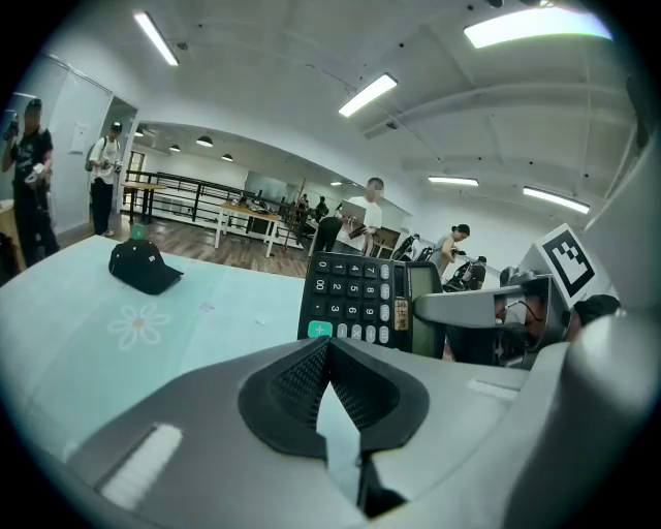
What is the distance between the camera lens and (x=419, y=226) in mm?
4781

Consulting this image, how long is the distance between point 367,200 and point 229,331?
6.002 ft

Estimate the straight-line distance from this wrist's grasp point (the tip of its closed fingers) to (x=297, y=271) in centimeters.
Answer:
259.4

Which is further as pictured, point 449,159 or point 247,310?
point 449,159

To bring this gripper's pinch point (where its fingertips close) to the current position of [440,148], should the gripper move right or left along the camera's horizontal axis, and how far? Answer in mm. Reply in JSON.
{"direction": "right", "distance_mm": 2443}

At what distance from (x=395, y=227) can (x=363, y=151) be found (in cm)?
293.2

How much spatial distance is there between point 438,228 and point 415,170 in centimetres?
190.1

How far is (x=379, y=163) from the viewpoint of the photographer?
152.26 inches

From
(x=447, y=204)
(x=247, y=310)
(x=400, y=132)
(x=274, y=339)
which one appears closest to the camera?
(x=274, y=339)

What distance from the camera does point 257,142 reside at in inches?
103.92

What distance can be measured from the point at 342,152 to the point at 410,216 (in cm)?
326.1

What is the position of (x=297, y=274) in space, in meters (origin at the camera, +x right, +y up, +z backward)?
(-0.544, -0.204, -2.542)

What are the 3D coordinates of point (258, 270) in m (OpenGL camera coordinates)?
(-1.065, -0.121, -2.180)

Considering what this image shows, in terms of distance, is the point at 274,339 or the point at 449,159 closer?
the point at 274,339

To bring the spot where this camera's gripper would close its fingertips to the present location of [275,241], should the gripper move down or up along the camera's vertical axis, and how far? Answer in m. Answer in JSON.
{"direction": "up", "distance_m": 0.564}

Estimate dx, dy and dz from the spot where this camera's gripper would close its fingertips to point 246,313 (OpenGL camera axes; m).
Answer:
(-0.252, -0.096, -0.297)

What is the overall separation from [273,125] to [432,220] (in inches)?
201.83

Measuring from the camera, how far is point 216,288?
44.6cm

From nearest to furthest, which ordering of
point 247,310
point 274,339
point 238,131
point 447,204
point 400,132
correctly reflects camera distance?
1. point 274,339
2. point 247,310
3. point 238,131
4. point 400,132
5. point 447,204

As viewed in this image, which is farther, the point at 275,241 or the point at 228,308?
the point at 275,241

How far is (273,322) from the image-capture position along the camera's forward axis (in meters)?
0.419

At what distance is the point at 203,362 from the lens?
227mm

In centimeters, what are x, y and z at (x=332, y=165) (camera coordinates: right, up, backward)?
(3.2, 235.2, -344.7)

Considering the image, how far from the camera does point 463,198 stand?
3637mm

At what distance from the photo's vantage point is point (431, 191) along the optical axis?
176.36 inches

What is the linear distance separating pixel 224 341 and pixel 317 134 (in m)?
4.144

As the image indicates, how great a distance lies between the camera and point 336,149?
3313mm
